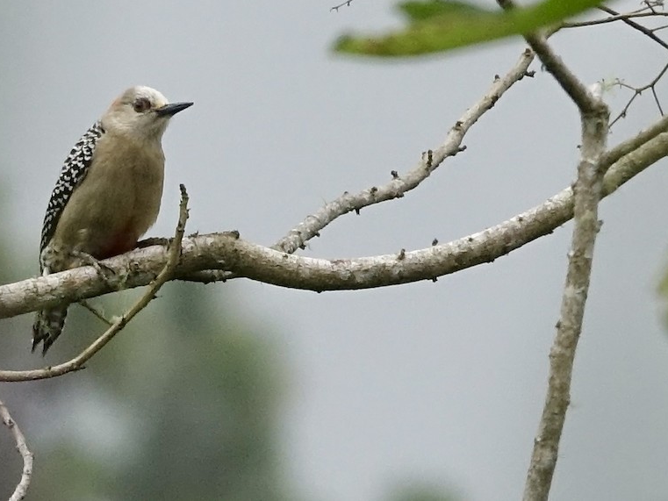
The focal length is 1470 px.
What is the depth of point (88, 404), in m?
0.735
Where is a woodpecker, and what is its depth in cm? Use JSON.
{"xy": [104, 193], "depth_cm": 79.5}
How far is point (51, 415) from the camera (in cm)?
72.1
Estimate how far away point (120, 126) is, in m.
0.818
